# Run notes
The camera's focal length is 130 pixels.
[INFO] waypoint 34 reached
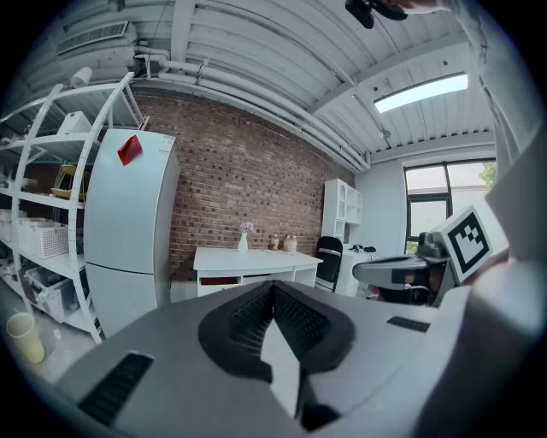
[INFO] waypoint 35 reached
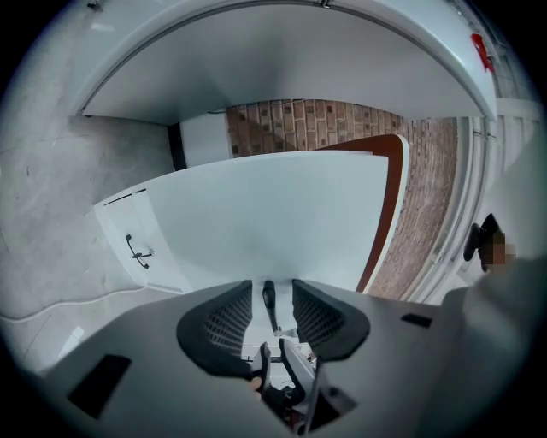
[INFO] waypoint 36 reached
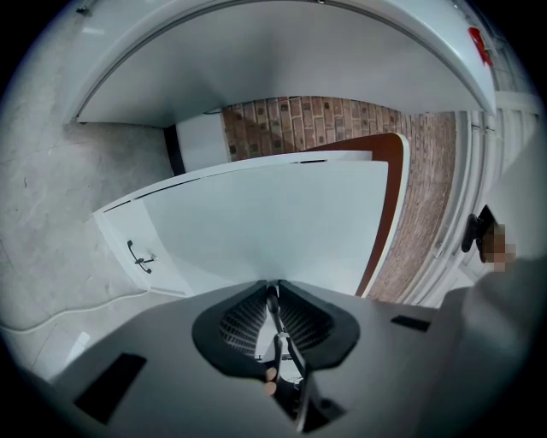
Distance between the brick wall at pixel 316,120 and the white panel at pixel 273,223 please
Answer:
About 2.5 feet apart.
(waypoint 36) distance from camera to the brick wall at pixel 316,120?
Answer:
Estimated at 1.9 feet.
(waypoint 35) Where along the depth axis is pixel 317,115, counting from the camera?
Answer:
Roughly 1.9 feet.
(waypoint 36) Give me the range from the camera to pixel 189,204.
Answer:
Its depth is about 0.3 feet.
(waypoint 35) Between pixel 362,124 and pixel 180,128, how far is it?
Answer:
It comes to 3.5 feet.
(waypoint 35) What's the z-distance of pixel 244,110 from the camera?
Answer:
I'd say 1.9 feet.
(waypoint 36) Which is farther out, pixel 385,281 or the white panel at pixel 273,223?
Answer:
The farther one is pixel 385,281.
